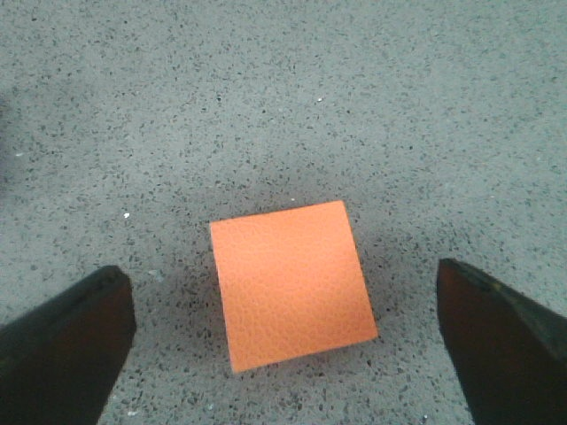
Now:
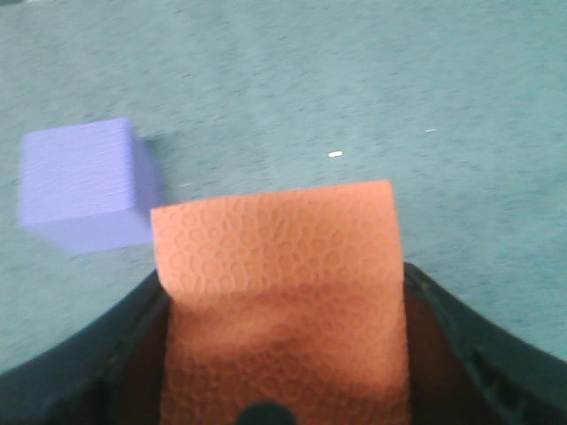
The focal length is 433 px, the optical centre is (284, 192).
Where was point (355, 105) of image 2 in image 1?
[236, 65]
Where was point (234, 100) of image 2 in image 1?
[90, 52]
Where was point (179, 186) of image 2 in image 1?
[13, 156]
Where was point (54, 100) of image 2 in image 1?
out of view
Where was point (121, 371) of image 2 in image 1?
on the gripper
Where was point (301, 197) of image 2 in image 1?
moved
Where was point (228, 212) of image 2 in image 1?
moved
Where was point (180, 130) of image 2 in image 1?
[18, 87]
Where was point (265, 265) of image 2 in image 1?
moved
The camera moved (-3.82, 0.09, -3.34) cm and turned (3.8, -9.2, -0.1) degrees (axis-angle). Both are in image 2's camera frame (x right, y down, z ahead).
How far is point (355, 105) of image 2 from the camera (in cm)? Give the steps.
In image 1: (236, 65)
Lens distortion: small
Without the rotation = (236, 65) rotated by (-3.8, 9.2, 0.1) degrees = (306, 96)
Disparity in x = 306 - 355 = -49 px
Pixels from centre = 306 - 284 = 22 px
Depth = (focal length * move right - pixels from centre * move ahead) / disparity = (433 * (-3.82) - 22 * (-3.34)) / (-49) = (-1654.06 - (-73.48)) / (-49) = -1580.58 / (-49) = 32.3 cm
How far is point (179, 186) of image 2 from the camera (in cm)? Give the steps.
In image 1: (13, 156)
Lens distortion: small
Without the rotation = (13, 156) rotated by (-3.8, 9.2, 0.1) degrees = (102, 186)
Disparity in x = 102 - 179 = -77 px
Pixels from centre = 102 - 284 = -182 px
Depth = (focal length * move right - pixels from centre * move ahead) / disparity = (433 * (-3.82) - (-182) * (-3.34)) / (-77) = (-1654.06 - 607.88) / (-77) = -2261.94 / (-77) = 29.4 cm
